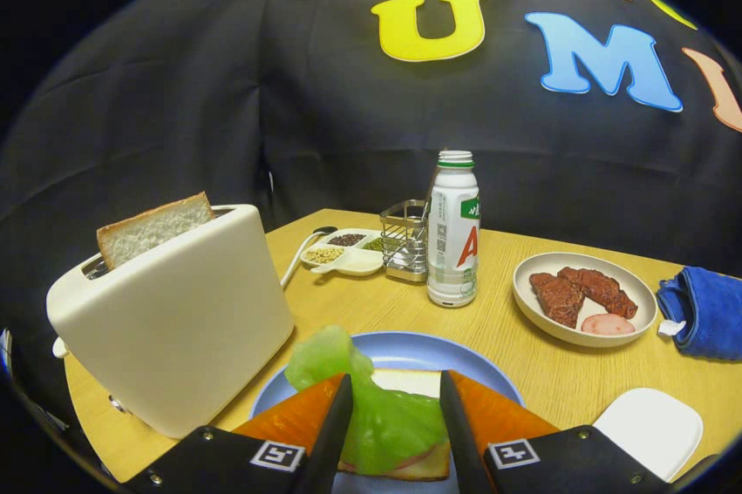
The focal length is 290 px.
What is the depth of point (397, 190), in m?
0.74
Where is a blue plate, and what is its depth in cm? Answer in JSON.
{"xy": [479, 372], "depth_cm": 22.2}
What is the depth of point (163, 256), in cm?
14.6
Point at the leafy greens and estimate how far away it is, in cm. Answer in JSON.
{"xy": [373, 406], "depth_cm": 12.3}
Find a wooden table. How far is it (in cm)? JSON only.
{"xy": [527, 348], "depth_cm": 27.7}
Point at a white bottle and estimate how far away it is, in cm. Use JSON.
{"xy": [453, 232], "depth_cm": 31.3}
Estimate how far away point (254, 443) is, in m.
0.06
